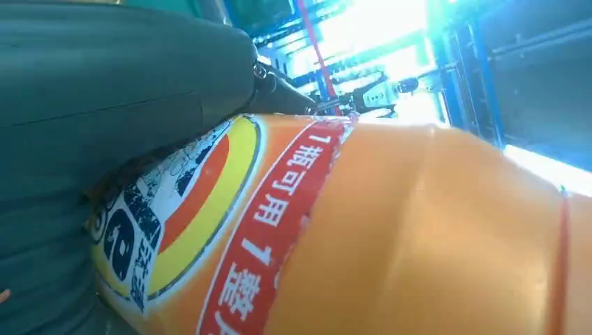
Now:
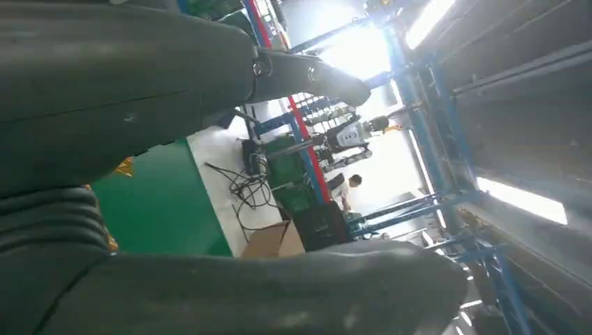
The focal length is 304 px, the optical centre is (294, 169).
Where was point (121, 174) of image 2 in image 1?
hidden
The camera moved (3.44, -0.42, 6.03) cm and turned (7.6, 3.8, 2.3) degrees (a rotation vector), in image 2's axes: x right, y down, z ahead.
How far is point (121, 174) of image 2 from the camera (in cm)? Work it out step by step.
Match in image 1: hidden, so can't triangulate
Depth ~ 51.1 cm
